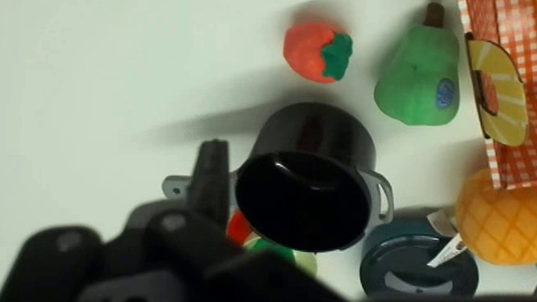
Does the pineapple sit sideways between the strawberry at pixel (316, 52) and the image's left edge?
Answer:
no
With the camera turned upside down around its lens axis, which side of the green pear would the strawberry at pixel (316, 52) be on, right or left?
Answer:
right
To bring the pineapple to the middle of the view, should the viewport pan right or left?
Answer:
right
